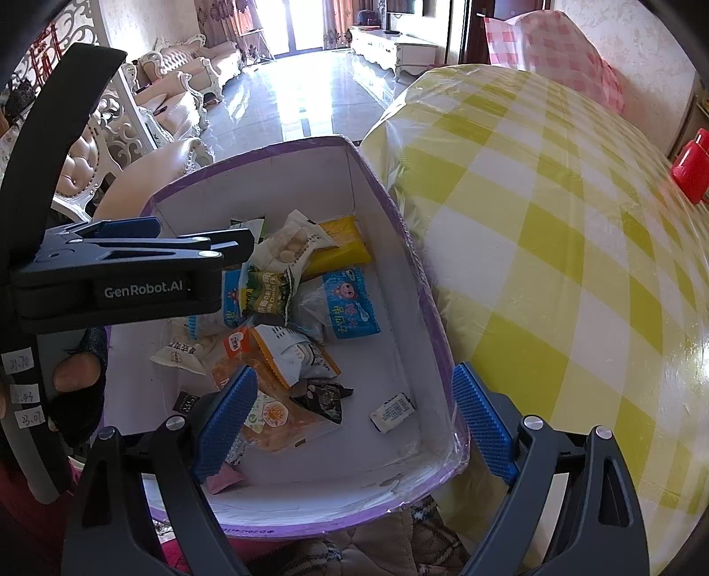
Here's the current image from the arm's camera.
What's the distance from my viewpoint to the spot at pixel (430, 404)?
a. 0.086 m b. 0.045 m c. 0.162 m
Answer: c.
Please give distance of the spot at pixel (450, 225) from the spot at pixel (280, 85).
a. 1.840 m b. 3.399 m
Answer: b.
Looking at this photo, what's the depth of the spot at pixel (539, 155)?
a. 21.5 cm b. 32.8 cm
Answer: a.
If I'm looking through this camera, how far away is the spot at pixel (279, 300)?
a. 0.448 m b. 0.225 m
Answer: b.
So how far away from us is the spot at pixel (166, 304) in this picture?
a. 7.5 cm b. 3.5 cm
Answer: a.
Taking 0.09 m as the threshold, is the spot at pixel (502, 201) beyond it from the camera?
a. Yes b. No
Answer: a.
